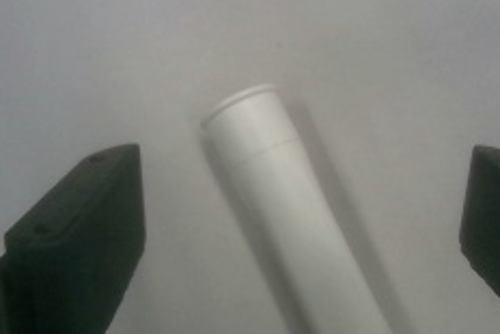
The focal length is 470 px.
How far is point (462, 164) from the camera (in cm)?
15.4
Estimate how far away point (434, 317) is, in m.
0.14
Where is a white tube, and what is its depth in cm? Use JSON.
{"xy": [248, 128], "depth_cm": 13.1}
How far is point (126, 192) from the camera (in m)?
0.09
